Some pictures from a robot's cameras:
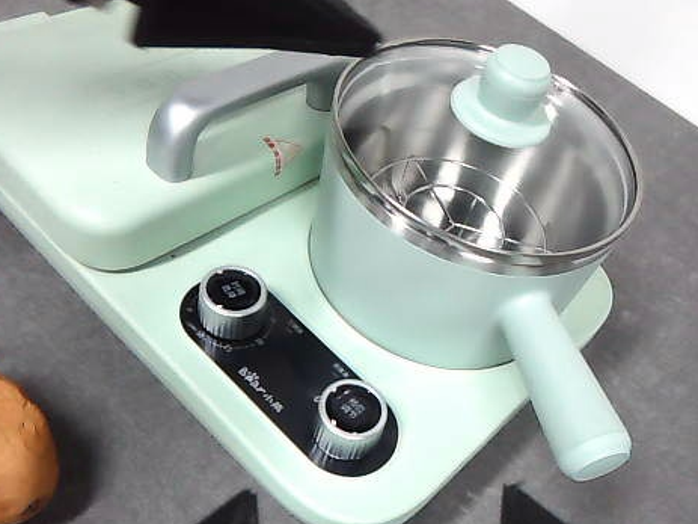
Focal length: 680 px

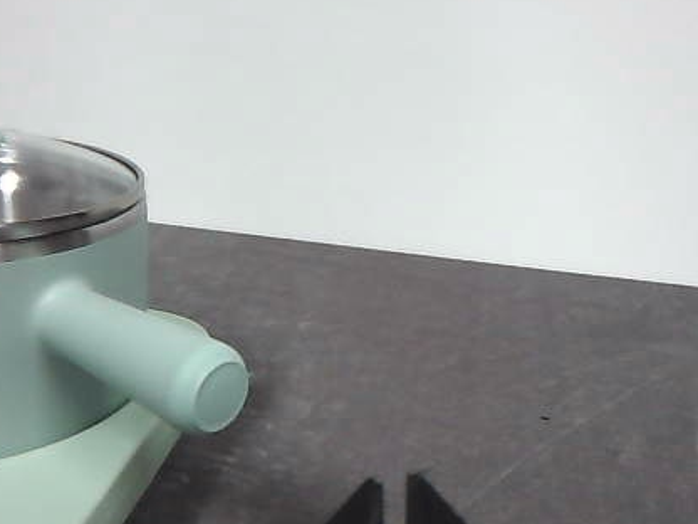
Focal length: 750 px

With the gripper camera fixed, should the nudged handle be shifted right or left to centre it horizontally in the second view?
right

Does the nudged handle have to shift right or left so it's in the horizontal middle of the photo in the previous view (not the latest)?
right

